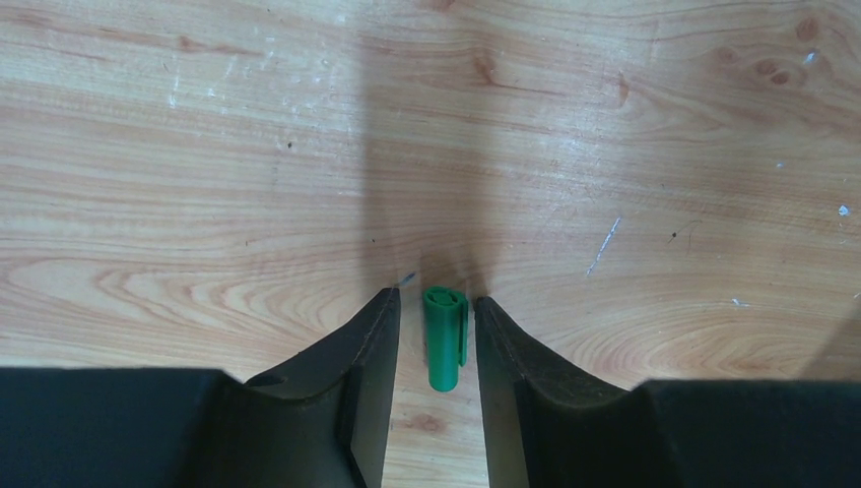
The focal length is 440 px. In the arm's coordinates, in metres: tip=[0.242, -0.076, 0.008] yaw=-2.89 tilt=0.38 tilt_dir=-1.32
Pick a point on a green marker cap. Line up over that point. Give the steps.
Green marker cap: at (447, 304)
Spot straight below the gripper: (436, 303)
Gap right in the image ≈ 0.003 m
Gap up in the image ≈ 0.004 m
Image right, in the arm's axes = (cos(yaw), sin(yaw)) = (cos(-2.89), sin(-2.89)) = (-0.969, -0.249)
Image up, in the arm's axes = (-sin(yaw), cos(yaw)) = (0.249, -0.969)
Move = gap right * image right + gap up * image up = 0.003 * (-0.969, -0.249) + 0.004 * (0.249, -0.969) = (-0.002, -0.005) m
New position = tip + move = (0.242, -0.076) + (-0.002, -0.005) = (0.240, -0.081) m
Length of the move = sqrt((-0.002)^2 + (-0.005)^2) = 0.005 m
Lined up before the move (within 0.02 m)? 0.005 < 0.02, so yes
